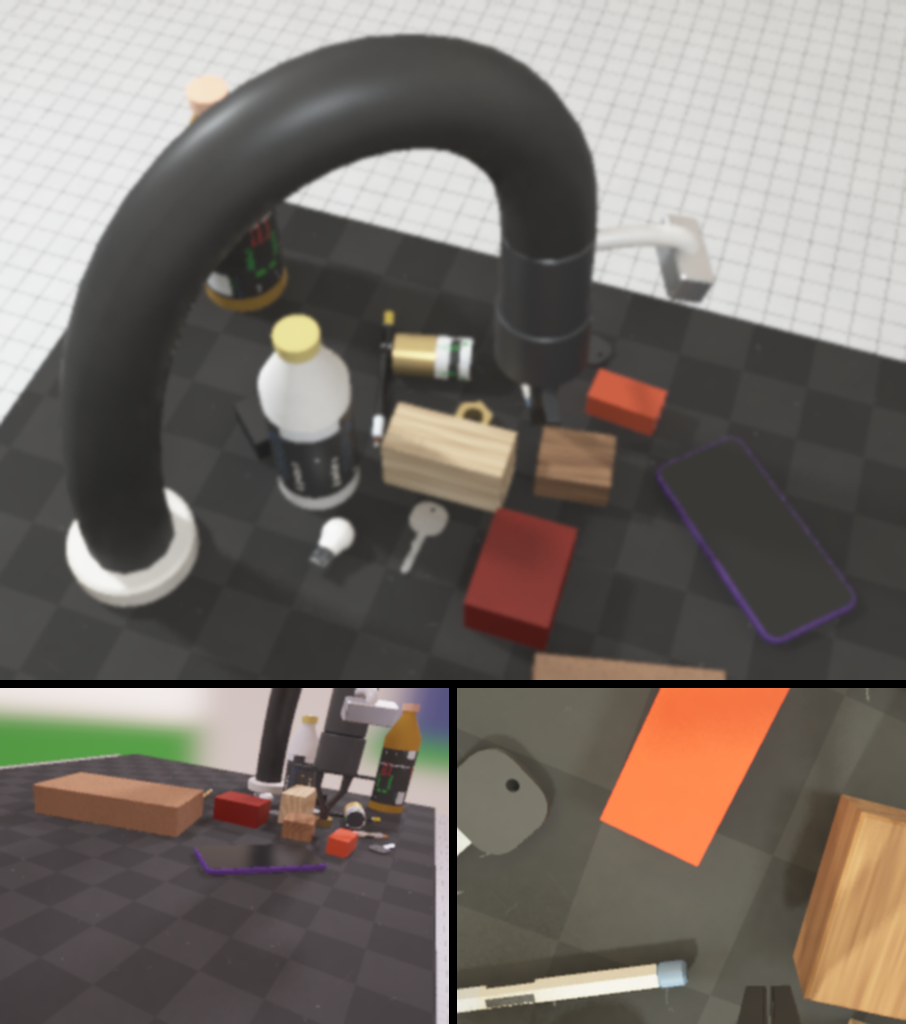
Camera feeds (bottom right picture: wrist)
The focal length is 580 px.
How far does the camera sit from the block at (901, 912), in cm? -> It's 14.9 centimetres away.
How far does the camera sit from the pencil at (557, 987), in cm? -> It's 18.7 centimetres away.
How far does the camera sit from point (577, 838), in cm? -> It's 18.1 centimetres away.
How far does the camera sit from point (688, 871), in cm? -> It's 18.1 centimetres away.
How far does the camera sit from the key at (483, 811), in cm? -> It's 17.7 centimetres away.
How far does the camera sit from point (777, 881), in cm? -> It's 18.0 centimetres away.
